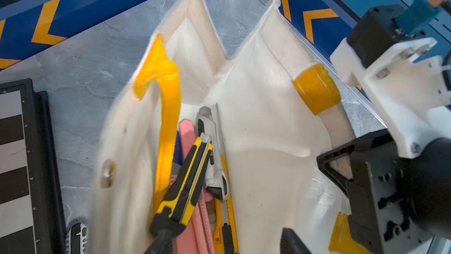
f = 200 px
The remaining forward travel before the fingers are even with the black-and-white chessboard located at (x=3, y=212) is 4.3 in.
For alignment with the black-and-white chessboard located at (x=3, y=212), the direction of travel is left.
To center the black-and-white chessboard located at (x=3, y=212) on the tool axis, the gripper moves 10.6 in left and 4.3 in down.
